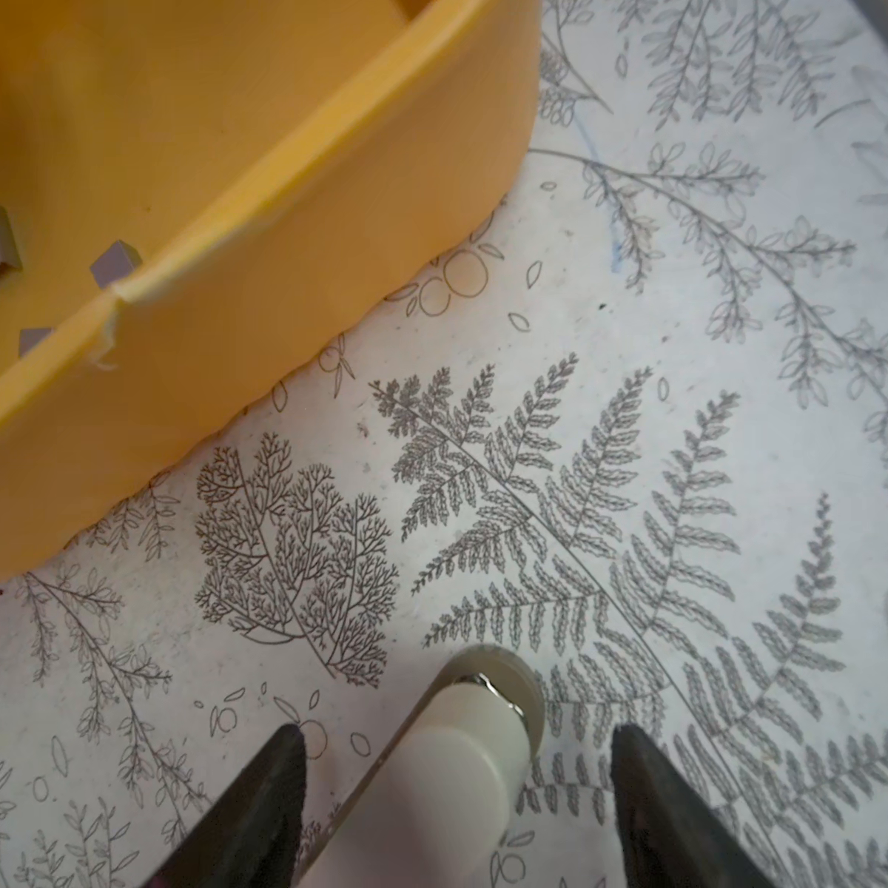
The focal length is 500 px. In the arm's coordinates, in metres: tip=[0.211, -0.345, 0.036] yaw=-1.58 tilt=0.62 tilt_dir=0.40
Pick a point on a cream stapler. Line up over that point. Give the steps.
Cream stapler: at (465, 768)
Going straight down, the gripper lands at: (458, 752)
Gap right in the picture ≈ 0.005 m
Gap up in the picture ≈ 0.003 m
Picture right, in the arm's axes = (cos(yaw), sin(yaw)) = (cos(-1.58), sin(-1.58)) = (-0.009, -1.000)
Picture up, in the arm's axes = (-sin(yaw), cos(yaw)) = (1.000, -0.009)
Move = gap right · picture right + gap up · picture up = 0.005 · (-0.009, -1.000) + 0.003 · (1.000, -0.009) = (0.003, -0.005) m
Target = tip + move = (0.211, -0.345) + (0.003, -0.005) = (0.214, -0.350) m
Length of the move = √(0.003² + (-0.005)²) = 0.006 m
Lined up already (within 0.02 m)? 0.006 < 0.02, so yes
